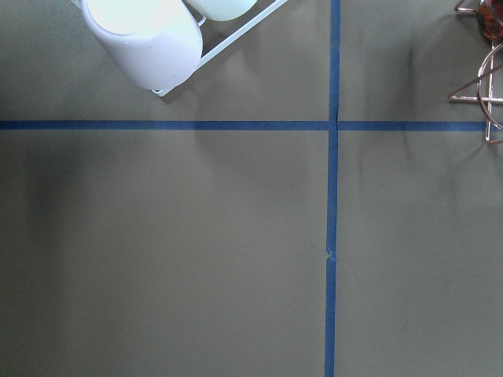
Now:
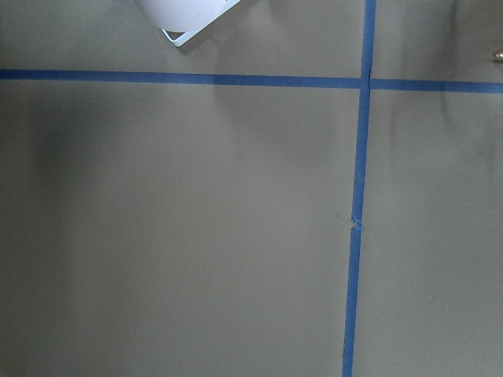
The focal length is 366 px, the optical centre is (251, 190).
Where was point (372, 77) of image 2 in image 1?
[339, 119]
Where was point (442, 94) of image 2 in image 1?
[404, 133]
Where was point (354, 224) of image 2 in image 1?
[329, 255]
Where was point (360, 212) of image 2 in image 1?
[334, 244]
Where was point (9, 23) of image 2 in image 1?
[7, 79]
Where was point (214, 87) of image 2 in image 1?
[196, 132]
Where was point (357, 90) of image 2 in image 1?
[326, 132]
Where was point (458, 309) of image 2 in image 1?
[430, 332]
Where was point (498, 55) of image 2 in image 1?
[452, 97]
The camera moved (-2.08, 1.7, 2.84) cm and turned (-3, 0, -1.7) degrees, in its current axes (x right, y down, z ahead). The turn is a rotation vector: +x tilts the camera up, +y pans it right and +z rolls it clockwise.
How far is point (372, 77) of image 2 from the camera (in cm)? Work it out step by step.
In image 1: (339, 119)
Lens distortion: small
Corrected for the turn = (339, 119) rotated by (3, 0, 1.7) degrees = (342, 102)
Shift in x = 342 - 372 = -30 px
Pixels from centre = 342 - 251 = 91 px
Depth = (focal length * move right - pixels from centre * move ahead) / shift = (366 * (-2.08) - 91 * 2.84) / (-30) = (-761.28 - 258.44) / (-30) = -1019.72 / (-30) = 34.0 cm
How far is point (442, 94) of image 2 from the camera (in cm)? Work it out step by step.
In image 1: (404, 133)
Lens distortion: small
Corrected for the turn = (404, 133) rotated by (3, 0, 1.7) degrees = (407, 118)
Shift in x = 407 - 442 = -35 px
Pixels from centre = 407 - 251 = 156 px
Depth = (focal length * move right - pixels from centre * move ahead) / shift = (366 * (-2.08) - 156 * 2.84) / (-35) = (-761.28 - 443.04) / (-35) = -1204.32 / (-35) = 34.4 cm
